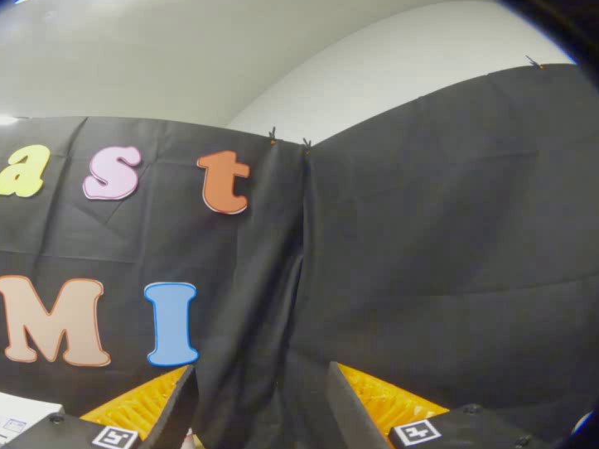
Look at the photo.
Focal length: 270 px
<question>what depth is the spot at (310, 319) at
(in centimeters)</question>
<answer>86.4 cm.</answer>
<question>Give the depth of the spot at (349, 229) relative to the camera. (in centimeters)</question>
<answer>87.1 cm.</answer>
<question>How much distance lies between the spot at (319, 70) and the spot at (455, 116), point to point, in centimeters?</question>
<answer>109.8 cm.</answer>
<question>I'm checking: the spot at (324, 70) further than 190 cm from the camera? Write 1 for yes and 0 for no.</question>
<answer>0</answer>
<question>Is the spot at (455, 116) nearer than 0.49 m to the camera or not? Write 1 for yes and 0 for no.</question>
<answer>0</answer>
